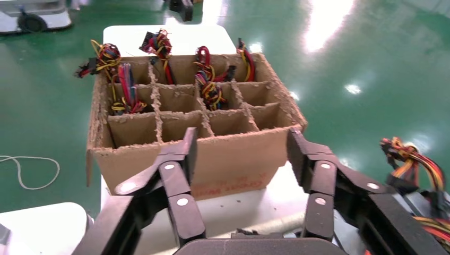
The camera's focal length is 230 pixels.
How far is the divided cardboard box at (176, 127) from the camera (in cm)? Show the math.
Physical span: about 39.7 cm
Edges: (89, 130), (306, 124)
Apparent span = sqrt((306 - 89)^2 + (130 - 124)^2) = 217 px
Distance = focal length * physical span / apparent span = 230 * 39.7 / 217 = 42.1 cm
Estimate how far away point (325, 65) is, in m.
2.48
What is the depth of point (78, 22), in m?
2.31
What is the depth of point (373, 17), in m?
3.49
